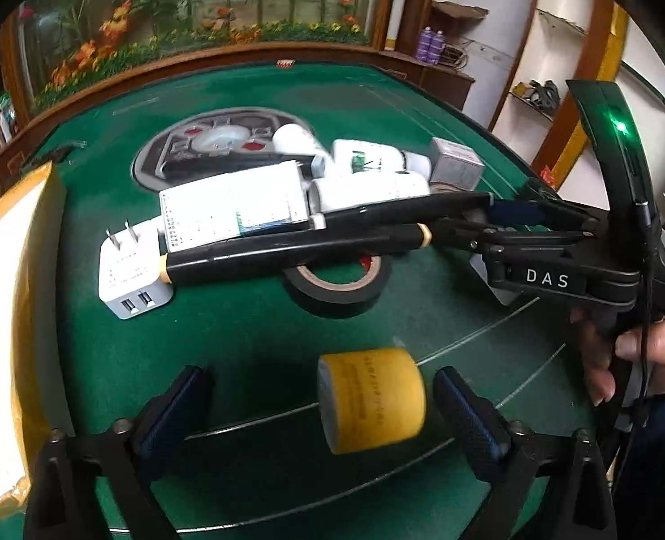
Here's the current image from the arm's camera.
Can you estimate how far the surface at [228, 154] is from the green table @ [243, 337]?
Around 0.151 m.
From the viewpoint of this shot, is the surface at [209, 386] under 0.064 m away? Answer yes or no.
No.
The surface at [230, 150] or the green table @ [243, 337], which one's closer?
The green table @ [243, 337].
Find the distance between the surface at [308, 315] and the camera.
Around 0.141 m.
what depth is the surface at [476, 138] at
Around 0.359 m.
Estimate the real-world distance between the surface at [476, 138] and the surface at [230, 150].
Around 0.362 m.
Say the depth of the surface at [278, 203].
Around 0.138 m.
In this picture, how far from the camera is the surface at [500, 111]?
Around 0.955 m.
